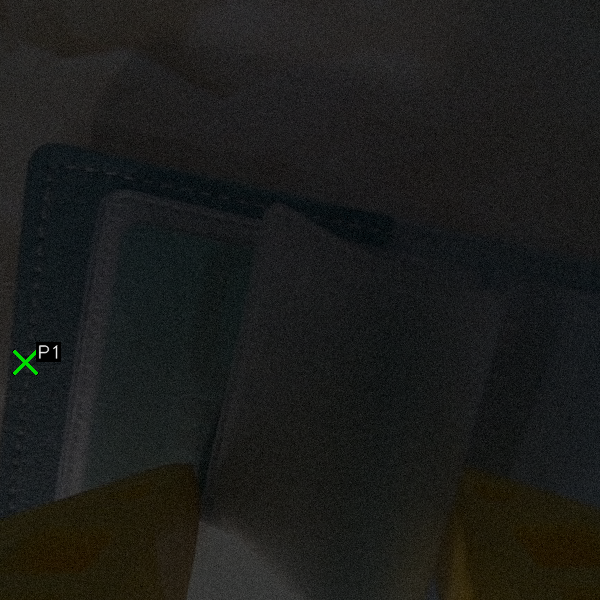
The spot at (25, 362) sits 9.2 centimetres from the camera.
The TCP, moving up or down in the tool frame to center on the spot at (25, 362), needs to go 2.1 centimetres up.
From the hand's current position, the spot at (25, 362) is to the left.
